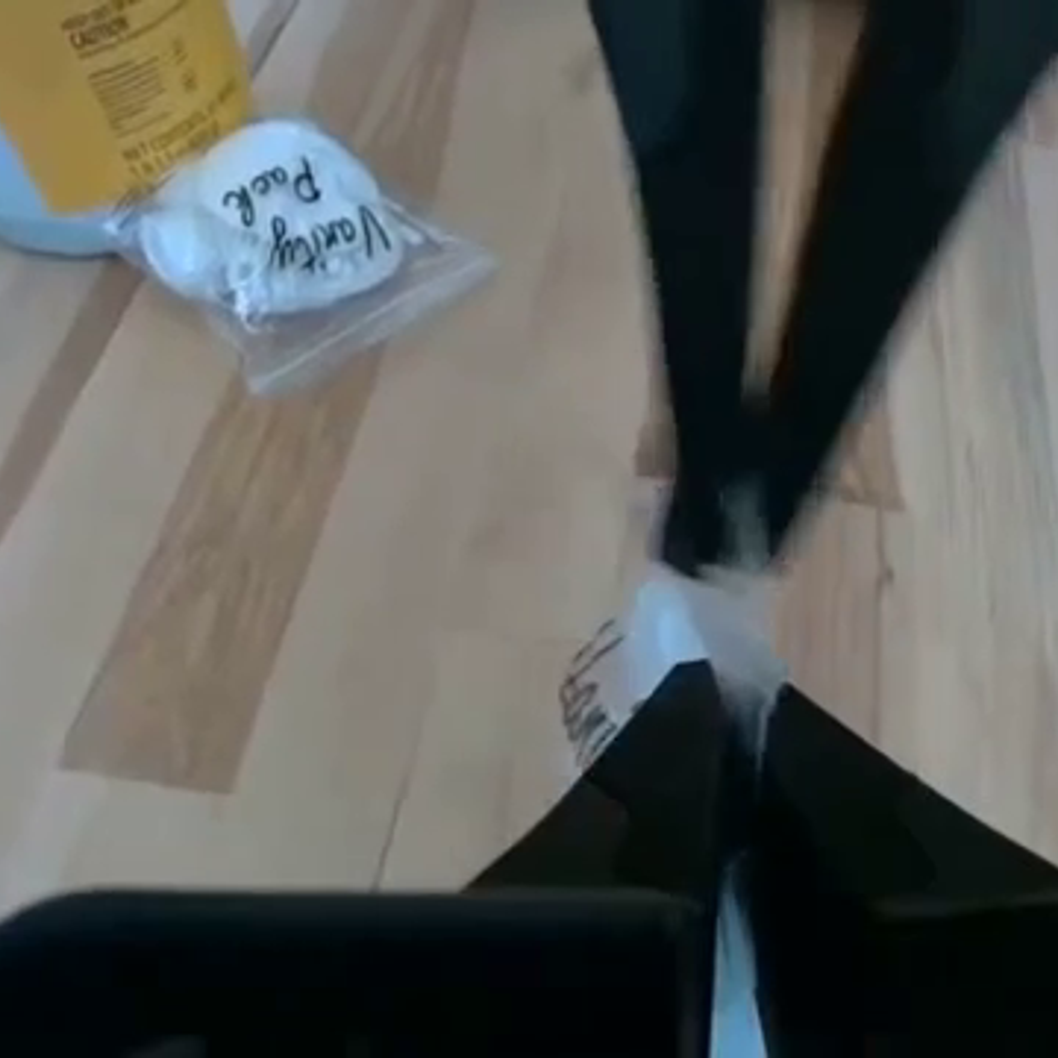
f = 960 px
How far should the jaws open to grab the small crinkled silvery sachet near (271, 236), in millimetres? 82 mm
